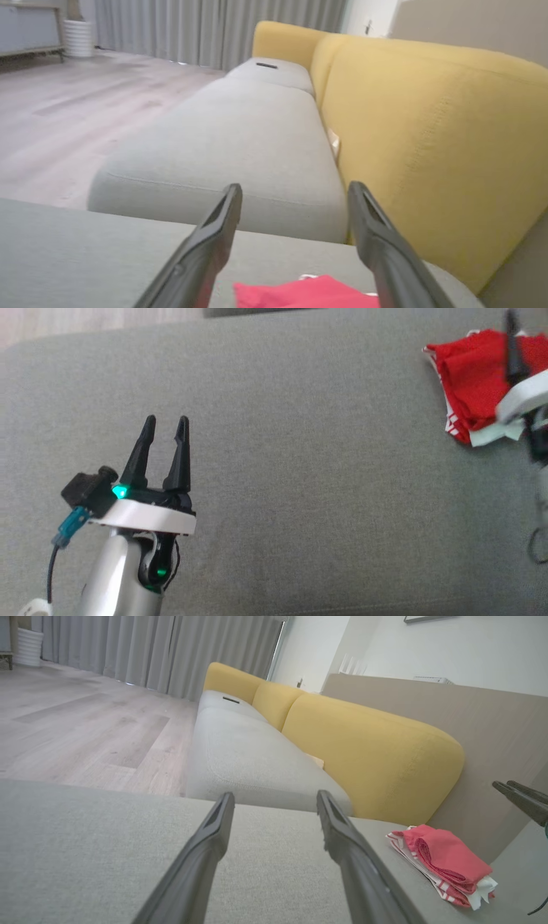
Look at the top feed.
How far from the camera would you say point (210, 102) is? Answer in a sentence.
Judging by eye, point (210, 102) is 0.95 metres from the camera.
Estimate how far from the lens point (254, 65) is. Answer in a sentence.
The z-distance from the camera to point (254, 65) is 1.89 metres.
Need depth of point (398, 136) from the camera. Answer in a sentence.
Point (398, 136) appears at a camera distance of 0.47 metres.
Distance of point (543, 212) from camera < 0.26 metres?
No
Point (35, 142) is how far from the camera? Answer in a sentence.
Point (35, 142) appears at a camera distance of 1.25 metres.
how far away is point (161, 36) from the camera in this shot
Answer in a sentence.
Judging by eye, point (161, 36) is 3.51 metres from the camera.
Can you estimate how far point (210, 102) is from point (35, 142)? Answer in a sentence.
A string stretched from point (35, 142) to point (210, 102) would measure 0.93 metres.
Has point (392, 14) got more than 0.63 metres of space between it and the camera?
Yes
